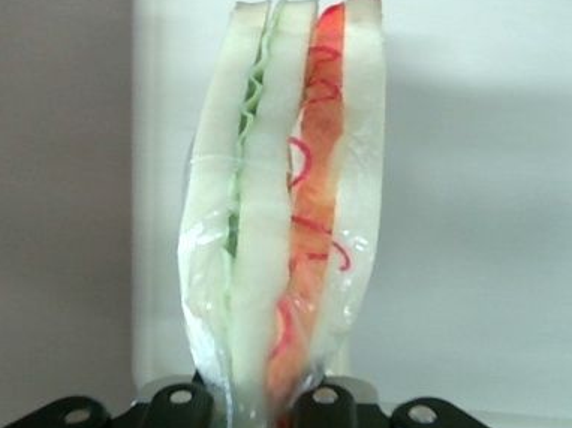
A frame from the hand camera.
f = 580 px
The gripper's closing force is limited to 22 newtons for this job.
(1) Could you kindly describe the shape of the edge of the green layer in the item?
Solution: Wavy and ruffled
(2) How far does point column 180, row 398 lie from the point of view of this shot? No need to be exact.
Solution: 0.12 metres.
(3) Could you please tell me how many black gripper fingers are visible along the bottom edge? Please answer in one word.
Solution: Two
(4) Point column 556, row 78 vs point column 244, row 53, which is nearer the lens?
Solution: Point column 244, row 53.
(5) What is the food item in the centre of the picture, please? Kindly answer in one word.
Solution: Sandwich
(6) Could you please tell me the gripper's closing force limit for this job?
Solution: The closing force is limited to 22 newtons.
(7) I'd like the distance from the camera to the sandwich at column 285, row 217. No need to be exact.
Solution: 0.13 metres.
